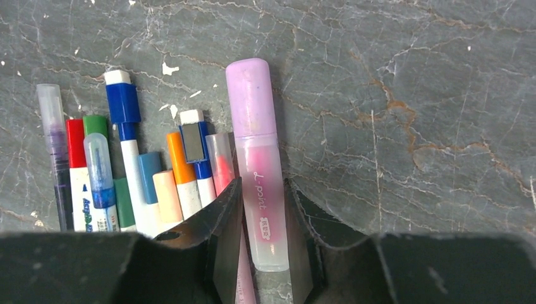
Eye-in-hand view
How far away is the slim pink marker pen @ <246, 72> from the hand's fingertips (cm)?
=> approximately 6.0 cm
